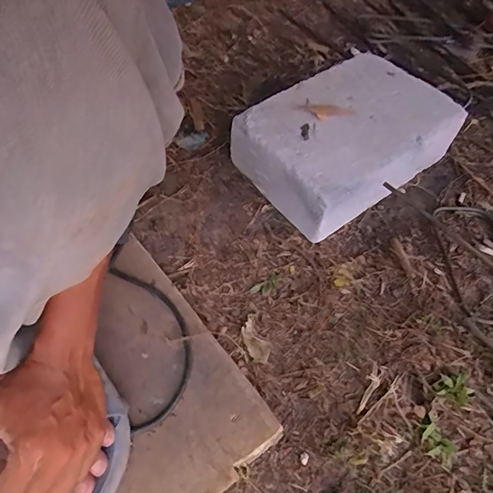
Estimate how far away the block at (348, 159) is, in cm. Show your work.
Edges: (260, 192), (424, 81)
Real size ~ 30.2 cm
Apparent size = sqrt((424 - 260)**2 + (192 - 81)**2) = 198 px
Focal length ~ 460 px
Depth = focal length * real size / apparent size = 460 * 30.2 / 198 = 70.2 cm
